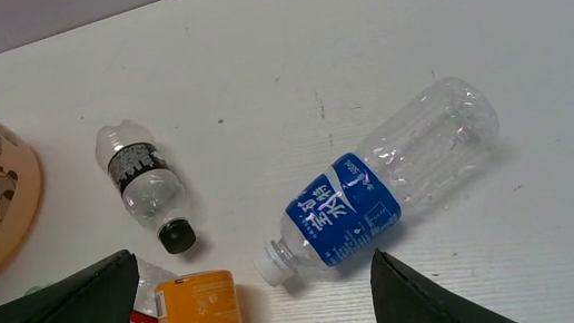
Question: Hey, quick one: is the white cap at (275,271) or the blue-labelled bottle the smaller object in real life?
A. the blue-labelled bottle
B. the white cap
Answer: B

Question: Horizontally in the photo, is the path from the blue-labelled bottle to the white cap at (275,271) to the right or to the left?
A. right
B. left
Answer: B

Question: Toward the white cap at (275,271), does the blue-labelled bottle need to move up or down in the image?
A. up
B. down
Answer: B

